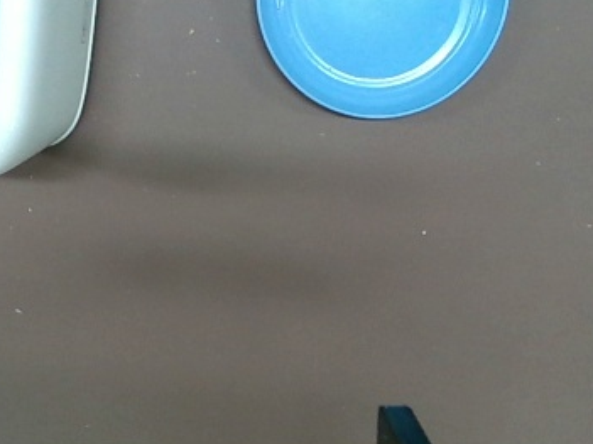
In camera coordinates, the point at (254, 362) has a depth of 63.1 cm.
Along the camera's viewing axis, the point at (146, 431) is 64.7 cm out.
In camera coordinates, the point at (365, 394) has a depth of 65.2 cm.
In camera coordinates, the point at (566, 416) has a depth of 67.7 cm.
The depth of the point at (485, 149) is 58.5 cm.
In the real scene, the point at (566, 416) and the point at (485, 149) are separated by 28.4 cm, point to point.
